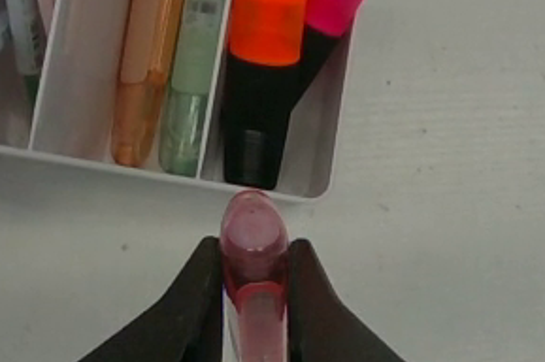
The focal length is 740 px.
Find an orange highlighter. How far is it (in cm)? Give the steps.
Pixel: (157, 0)
Opposite edges: (121, 66), (168, 74)
Apparent size = √((168 − 121)² + (74 − 66)²) = 48 px
True size ≈ 2.0 cm
Depth = focal length × true size / apparent size = 740 × 2.0 / 48 = 30.8 cm
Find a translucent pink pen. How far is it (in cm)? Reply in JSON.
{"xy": [253, 240], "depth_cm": 13.7}
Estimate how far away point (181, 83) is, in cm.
32.0
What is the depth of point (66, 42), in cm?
24.4
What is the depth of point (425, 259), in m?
0.34
